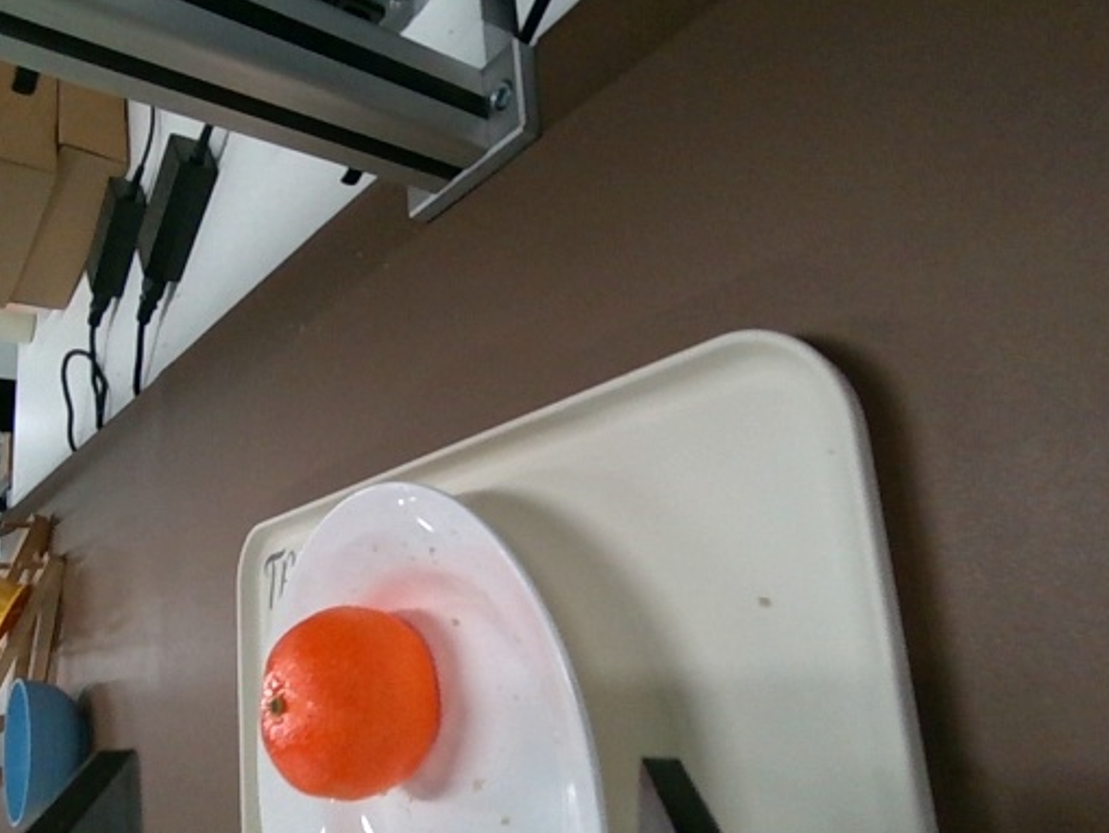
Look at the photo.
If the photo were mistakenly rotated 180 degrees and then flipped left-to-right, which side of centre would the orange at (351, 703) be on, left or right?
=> left
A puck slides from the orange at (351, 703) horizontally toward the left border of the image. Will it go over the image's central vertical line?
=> no
